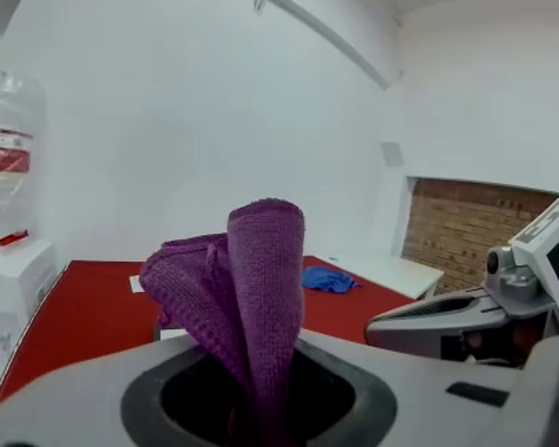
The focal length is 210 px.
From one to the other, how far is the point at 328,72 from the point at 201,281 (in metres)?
1.428

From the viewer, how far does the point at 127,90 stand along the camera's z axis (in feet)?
1.829

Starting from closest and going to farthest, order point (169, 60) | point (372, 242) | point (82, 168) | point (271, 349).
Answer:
point (271, 349)
point (82, 168)
point (169, 60)
point (372, 242)

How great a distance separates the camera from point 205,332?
7.2cm

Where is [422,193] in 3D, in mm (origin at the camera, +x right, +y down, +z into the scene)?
(1261, -265, 1673)

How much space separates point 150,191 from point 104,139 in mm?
255

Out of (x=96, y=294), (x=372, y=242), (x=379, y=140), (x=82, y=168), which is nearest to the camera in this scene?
(x=96, y=294)

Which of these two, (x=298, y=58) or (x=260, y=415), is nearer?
(x=260, y=415)

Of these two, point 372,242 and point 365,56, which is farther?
point 372,242

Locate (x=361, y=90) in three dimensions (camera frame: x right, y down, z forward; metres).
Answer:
(0.605, -0.941, 1.317)

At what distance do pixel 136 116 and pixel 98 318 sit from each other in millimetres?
671

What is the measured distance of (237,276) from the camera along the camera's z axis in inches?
3.08

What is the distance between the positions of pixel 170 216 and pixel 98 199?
0.277 metres

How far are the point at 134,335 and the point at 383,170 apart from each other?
1.886 m

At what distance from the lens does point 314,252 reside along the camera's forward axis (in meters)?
1.304

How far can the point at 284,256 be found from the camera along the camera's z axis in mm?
79

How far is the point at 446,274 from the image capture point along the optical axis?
4.969ft

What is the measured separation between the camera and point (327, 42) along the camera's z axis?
1.059 meters

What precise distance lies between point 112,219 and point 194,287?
2.571ft

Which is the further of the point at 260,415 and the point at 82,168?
the point at 82,168

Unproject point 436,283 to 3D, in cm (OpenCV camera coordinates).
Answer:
(103.0, 38.0, 119.1)

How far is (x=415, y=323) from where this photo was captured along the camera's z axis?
0.132 metres

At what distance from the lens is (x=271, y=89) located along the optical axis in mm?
906
